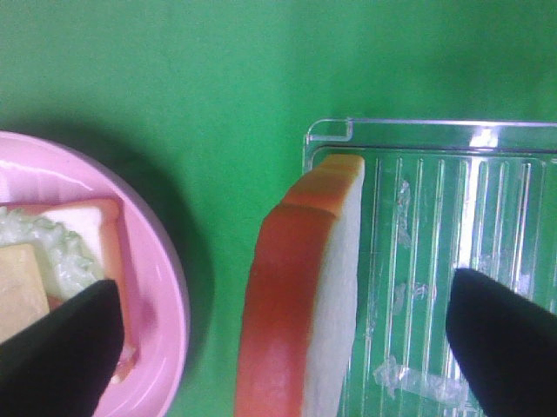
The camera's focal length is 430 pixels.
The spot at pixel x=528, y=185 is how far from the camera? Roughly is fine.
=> 233 mm
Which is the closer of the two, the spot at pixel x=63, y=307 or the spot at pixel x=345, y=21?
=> the spot at pixel x=63, y=307
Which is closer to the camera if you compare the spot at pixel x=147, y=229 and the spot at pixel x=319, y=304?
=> the spot at pixel x=319, y=304
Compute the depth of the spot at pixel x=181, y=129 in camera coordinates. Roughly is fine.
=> 249 mm
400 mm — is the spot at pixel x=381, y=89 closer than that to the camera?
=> yes
